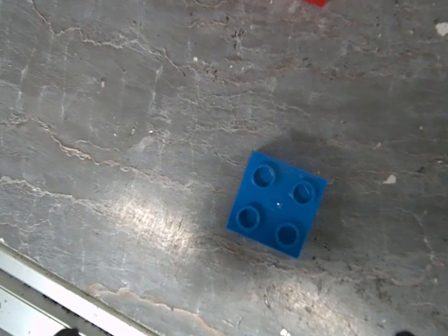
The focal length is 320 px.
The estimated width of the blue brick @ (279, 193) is 3.1 cm.
